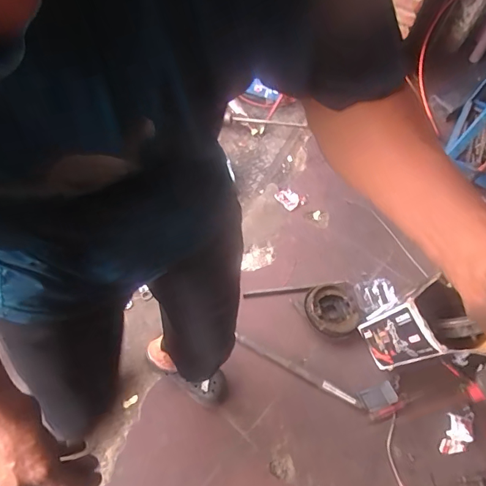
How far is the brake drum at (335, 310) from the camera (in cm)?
135.0
